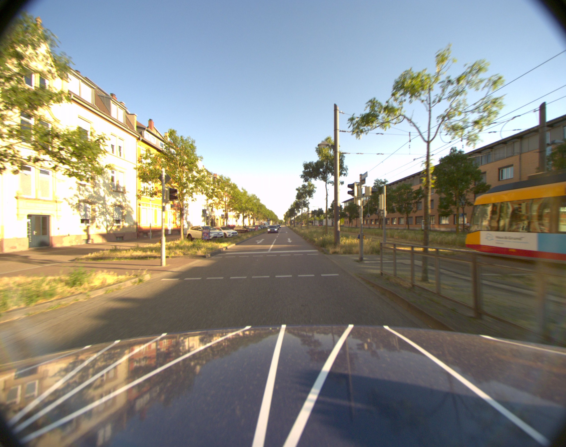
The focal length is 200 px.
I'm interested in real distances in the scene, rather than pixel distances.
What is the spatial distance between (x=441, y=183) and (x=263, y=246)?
15.6 metres

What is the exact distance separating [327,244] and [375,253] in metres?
2.62

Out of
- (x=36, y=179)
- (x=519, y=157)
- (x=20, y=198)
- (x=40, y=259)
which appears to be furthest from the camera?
(x=519, y=157)

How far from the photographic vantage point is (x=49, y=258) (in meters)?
11.1

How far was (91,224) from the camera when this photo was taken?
17.8m

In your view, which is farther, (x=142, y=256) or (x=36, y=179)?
(x=36, y=179)

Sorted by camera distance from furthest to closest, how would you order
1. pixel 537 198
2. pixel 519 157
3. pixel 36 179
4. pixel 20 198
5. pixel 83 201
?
pixel 519 157 → pixel 83 201 → pixel 36 179 → pixel 20 198 → pixel 537 198

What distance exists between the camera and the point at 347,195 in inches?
317

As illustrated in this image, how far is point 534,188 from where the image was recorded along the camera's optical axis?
25.9 feet

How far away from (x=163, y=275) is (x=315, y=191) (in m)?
25.3

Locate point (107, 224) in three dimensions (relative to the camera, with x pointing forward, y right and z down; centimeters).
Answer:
(1925, -1710, -16)

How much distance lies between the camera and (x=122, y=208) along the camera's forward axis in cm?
2113

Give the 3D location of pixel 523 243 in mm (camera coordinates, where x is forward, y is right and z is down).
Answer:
(7576, 9112, 656)

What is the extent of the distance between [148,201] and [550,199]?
31.8 meters

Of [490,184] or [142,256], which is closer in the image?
[142,256]

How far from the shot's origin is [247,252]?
12.3 meters

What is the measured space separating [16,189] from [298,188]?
25.7 m

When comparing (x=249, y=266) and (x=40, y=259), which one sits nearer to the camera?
(x=249, y=266)

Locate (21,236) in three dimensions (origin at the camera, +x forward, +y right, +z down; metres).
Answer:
(12.79, -16.89, 0.68)

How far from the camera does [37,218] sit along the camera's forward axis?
1378cm

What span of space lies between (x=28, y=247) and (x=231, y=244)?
12883 millimetres

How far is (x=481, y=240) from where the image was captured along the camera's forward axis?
31.2 feet

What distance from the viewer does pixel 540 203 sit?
8078 millimetres
